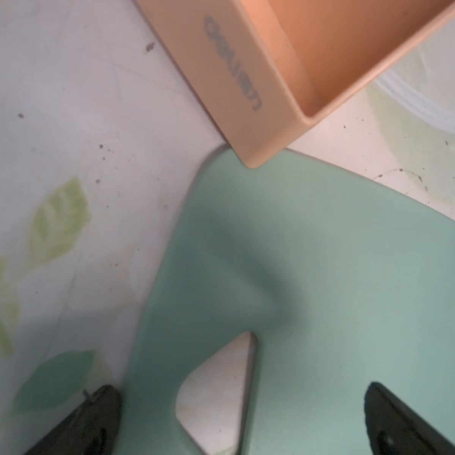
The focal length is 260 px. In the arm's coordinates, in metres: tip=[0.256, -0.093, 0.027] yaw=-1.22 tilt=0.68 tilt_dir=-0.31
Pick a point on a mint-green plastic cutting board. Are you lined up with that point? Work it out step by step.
Mint-green plastic cutting board: at (369, 291)
Spot straight below the gripper: (225, 361)
Gap right in the image: about 0.088 m
Gap up in the image: about 0.022 m
Image right, in the arm's axes = (cos(yaw), sin(yaw)) = (cos(-1.22), sin(-1.22)) = (0.344, -0.939)
Image up, in the arm's axes = (-sin(yaw), cos(yaw)) = (0.939, 0.344)
Move = gap right * image right + gap up * image up = 0.088 * (0.344, -0.939) + 0.022 * (0.939, 0.344) = (0.051, -0.075) m
New position = tip + move = (0.256, -0.093) + (0.051, -0.075) = (0.307, -0.168) m
Length of the move = sqrt(0.051^2 + (-0.075)^2) = 0.091 m
Lined up (within 0.02 m)? 0.091 >= 0.02, so no
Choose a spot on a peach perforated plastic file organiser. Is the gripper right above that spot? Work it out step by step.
Peach perforated plastic file organiser: at (298, 44)
Spot straight below the gripper: (225, 361)
Gap right in the image: about 0.035 m
Gap up in the image: about 0.139 m
Image right, in the arm's axes = (cos(yaw), sin(yaw)) = (cos(-1.22), sin(-1.22)) = (0.344, -0.939)
Image up, in the arm's axes = (-sin(yaw), cos(yaw)) = (0.939, 0.344)
Move = gap right * image right + gap up * image up = 0.035 * (0.344, -0.939) + 0.139 * (0.939, 0.344) = (0.143, 0.015) m
New position = tip + move = (0.256, -0.093) + (0.143, 0.015) = (0.399, -0.078) m
Length of the move = sqrt(0.143^2 + 0.015^2) = 0.144 m
Lined up (within 0.02 m)? 0.144 >= 0.02, so no
